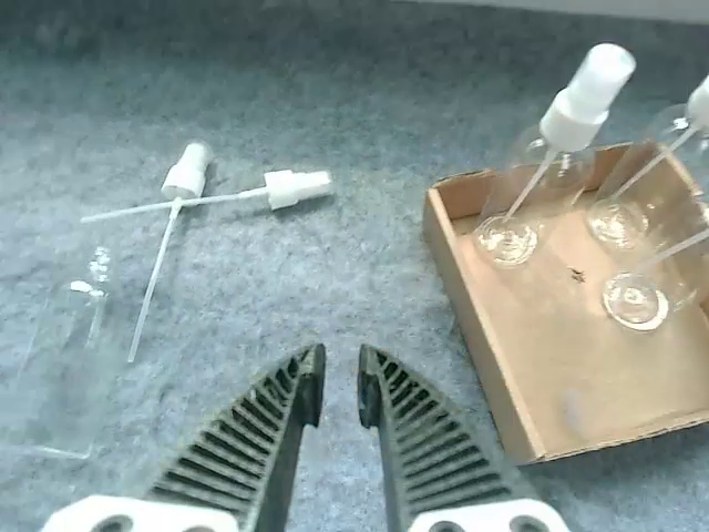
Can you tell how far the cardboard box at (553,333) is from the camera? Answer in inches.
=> Roughly 11.4 inches.
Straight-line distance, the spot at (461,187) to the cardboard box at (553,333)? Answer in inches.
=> I get 3.9 inches.
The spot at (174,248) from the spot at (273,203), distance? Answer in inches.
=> It's about 2.6 inches.
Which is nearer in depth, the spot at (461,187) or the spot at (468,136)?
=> Going with the spot at (461,187).
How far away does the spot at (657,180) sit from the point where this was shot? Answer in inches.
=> Its depth is about 10.9 inches.
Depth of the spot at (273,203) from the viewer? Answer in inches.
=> Estimated at 12.3 inches.
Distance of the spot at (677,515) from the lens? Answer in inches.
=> 9.8 inches.
